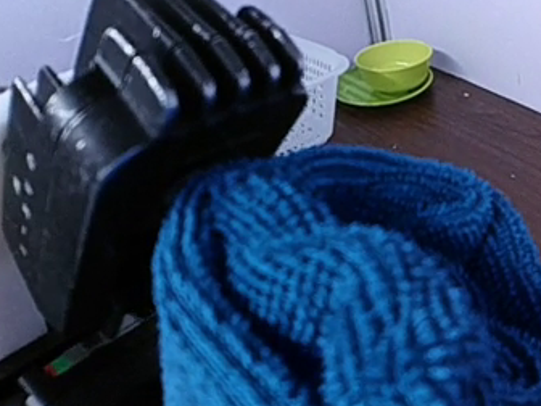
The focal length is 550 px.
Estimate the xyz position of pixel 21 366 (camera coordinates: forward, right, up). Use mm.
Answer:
(106, -54, -34)

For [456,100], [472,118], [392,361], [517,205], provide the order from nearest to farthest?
[392,361] < [517,205] < [472,118] < [456,100]

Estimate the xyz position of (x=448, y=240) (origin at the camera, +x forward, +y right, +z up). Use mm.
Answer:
(70, 24, -5)

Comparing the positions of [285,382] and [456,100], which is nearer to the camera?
[285,382]

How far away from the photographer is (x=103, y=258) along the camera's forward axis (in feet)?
0.26

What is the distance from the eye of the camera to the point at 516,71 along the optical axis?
2.164 feet

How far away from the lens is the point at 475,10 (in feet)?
2.22

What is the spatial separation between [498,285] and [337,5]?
89.0 cm

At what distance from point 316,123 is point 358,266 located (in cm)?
63.7

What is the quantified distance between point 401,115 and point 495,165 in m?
0.18

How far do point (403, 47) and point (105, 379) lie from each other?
2.515 ft

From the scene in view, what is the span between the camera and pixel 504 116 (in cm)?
65.6

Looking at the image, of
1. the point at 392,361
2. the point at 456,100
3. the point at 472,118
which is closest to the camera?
the point at 392,361

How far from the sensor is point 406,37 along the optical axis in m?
0.85

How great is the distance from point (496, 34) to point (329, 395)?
720mm

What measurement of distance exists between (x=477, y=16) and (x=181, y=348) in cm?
73.7

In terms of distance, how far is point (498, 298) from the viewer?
0.07 meters

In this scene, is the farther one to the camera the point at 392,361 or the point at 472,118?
the point at 472,118

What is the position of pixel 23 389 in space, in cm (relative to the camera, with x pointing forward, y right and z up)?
(10.3, -5.3, -3.8)

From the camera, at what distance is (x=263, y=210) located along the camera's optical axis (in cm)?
6.2

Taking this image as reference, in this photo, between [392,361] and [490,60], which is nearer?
[392,361]

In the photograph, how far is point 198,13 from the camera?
0.216ft

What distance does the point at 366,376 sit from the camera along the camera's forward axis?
1.98 inches
